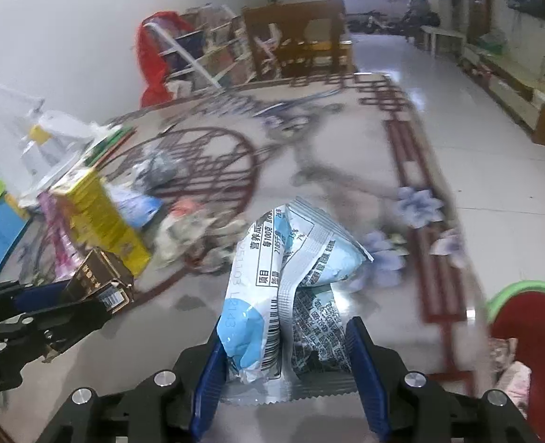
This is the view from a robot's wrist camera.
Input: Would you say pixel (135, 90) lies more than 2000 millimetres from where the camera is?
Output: no
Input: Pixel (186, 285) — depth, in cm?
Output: approx. 28.0 centimetres
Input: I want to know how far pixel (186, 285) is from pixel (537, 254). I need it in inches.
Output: approx. 59.0 inches
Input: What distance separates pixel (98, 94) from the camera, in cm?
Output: approx. 82.5 centimetres
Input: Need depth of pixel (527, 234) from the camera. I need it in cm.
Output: approx. 103.3 centimetres
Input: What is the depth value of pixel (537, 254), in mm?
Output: approx. 939 millimetres
